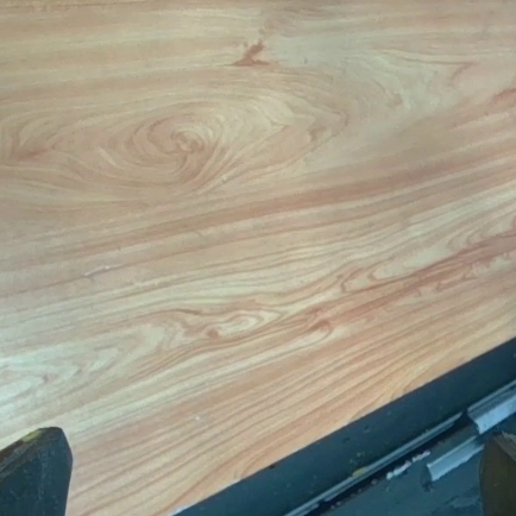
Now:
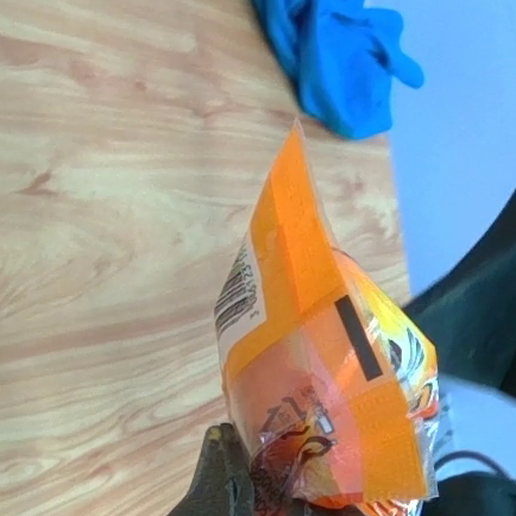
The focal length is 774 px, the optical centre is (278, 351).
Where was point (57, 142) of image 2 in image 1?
[268, 12]
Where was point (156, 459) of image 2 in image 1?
[376, 317]
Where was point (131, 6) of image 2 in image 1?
out of view
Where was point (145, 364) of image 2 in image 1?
[363, 226]
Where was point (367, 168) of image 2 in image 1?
out of view
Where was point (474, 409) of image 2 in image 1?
out of view
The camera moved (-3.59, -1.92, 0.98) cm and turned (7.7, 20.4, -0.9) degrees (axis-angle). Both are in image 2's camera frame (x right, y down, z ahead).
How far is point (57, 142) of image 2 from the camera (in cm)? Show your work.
Same point in image 1: (268, 12)
Lens distortion: small
Corrected for the turn = (268, 12) rotated by (-7.7, -20.4, 0.9) degrees = (-9, 110)
Shift in x = -9 − 57 = -66 px
Pixels from centre = -9 − 278 = -287 px
Depth = (focal length × move right − pixels from centre × move ahead) ÷ shift = (774 × (-3.59) − (-287) × 0.98) ÷ (-66) = (-2778.66 − (-281.26)) ÷ (-66) = -2497.4 ÷ (-66) = 37.8 cm
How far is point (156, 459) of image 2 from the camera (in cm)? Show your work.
Same point in image 1: (376, 317)
Lens distortion: small
Corrected for the turn = (376, 317) rotated by (-7.7, -20.4, 0.9) degrees = (96, 422)
Shift in x = 96 − 156 = -60 px
Pixels from centre = 96 − 278 = -182 px
Depth = (focal length × move right − pixels from centre × move ahead) ÷ shift = (774 × (-3.59) − (-182) × 0.98) ÷ (-60) = (-2778.66 − (-178.36)) ÷ (-60) = -2600.3 ÷ (-60) = 43.3 cm
